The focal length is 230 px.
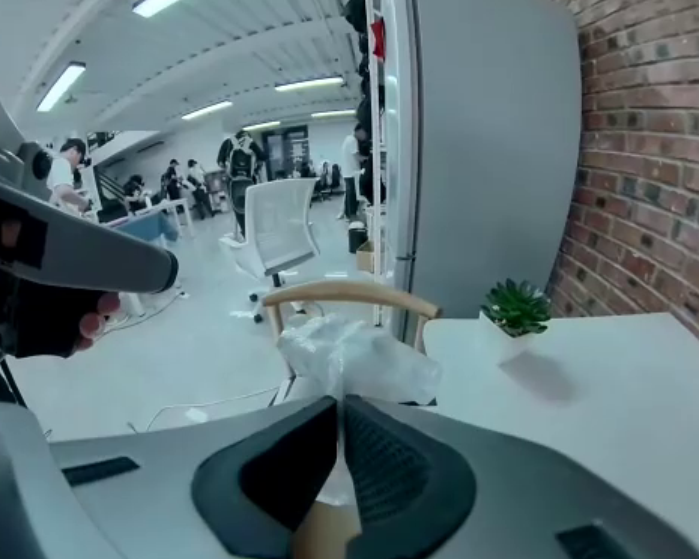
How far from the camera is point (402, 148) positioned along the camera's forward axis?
51.1cm

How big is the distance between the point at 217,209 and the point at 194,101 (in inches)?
84.52

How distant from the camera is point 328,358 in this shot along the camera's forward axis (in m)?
0.110

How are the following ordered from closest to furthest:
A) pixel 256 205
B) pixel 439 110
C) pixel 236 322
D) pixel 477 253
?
pixel 439 110, pixel 477 253, pixel 256 205, pixel 236 322

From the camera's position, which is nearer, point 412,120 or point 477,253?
point 412,120

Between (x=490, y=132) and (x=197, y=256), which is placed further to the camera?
(x=197, y=256)

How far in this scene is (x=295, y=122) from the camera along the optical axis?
3496mm

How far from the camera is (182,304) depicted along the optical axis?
5.437 ft

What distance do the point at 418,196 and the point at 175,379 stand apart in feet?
4.786

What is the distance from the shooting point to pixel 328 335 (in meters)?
0.117

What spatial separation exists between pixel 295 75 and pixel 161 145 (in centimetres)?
295.3

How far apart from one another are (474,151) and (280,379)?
122.9cm

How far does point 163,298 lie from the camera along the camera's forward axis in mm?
1719

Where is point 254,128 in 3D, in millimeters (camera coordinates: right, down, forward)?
(-1694, -2759, 3510)

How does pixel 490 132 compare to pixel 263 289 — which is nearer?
pixel 490 132

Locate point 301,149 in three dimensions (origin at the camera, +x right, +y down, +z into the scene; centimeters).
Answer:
(-83.9, -231.8, 368.1)

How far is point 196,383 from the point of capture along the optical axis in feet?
3.309

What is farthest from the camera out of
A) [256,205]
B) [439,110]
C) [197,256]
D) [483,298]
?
[197,256]

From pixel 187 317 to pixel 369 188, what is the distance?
1.590 metres

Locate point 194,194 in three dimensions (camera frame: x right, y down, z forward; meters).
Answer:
(-2.859, -1.599, 3.581)

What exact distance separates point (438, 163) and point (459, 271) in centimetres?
31.9

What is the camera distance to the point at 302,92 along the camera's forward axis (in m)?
3.226

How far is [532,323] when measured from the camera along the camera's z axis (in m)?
0.183
